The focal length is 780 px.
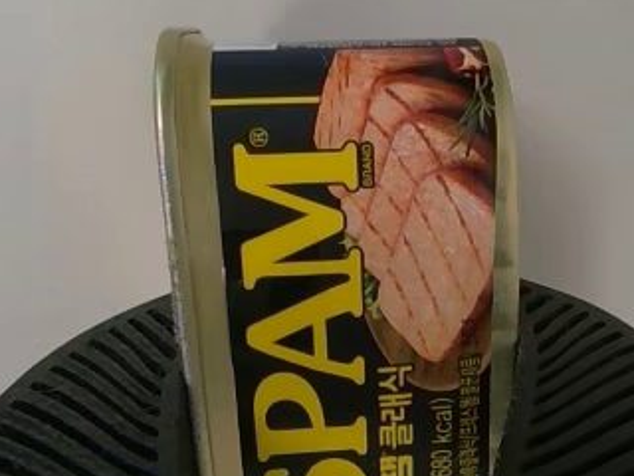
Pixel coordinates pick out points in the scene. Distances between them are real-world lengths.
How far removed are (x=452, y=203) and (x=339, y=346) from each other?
24 mm

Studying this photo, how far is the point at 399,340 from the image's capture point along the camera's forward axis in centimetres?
10.3

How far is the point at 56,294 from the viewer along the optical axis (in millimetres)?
182

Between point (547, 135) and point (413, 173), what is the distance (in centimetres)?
8.5

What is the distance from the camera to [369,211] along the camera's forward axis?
101 millimetres

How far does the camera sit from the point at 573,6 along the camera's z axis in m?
0.169

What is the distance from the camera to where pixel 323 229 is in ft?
0.331

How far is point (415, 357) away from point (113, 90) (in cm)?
10.0

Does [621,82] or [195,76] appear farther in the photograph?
[621,82]

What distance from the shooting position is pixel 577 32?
17.0 centimetres

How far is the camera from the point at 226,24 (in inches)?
6.68

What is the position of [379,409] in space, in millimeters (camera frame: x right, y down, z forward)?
(9, 23, 104)

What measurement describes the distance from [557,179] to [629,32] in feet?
0.117

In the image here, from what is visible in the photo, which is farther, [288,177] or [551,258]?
[551,258]

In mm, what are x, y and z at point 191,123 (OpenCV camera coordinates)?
(-15, -14, 99)

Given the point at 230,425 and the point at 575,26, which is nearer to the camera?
the point at 230,425

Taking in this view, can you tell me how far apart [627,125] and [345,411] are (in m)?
0.109

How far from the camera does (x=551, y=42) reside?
170 millimetres

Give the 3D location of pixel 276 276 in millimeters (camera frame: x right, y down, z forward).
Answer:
(-5, 5, 101)

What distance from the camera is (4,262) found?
0.180 m

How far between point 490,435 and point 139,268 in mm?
101
